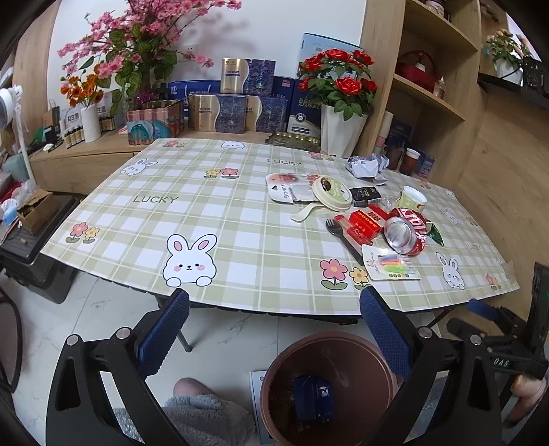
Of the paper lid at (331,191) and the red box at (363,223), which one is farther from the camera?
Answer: paper lid
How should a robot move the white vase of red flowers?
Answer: Grip the vase, keep it upright, and avoid crushing the blooms.
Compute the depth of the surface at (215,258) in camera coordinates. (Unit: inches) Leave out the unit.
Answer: 10.6
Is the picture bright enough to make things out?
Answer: Yes, the scene is brightly and fairly evenly lit.
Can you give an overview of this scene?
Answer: A table with a checked cover printed with rabbits and flowers stands in a room with a pale tiled floor. Assorted small items are gathered towards its right side, while flower arrangements, boxes and wooden shelves fill the background. Dark gripper fingers show at the bottom of the view.
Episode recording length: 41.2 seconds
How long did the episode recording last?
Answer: 41.2 seconds
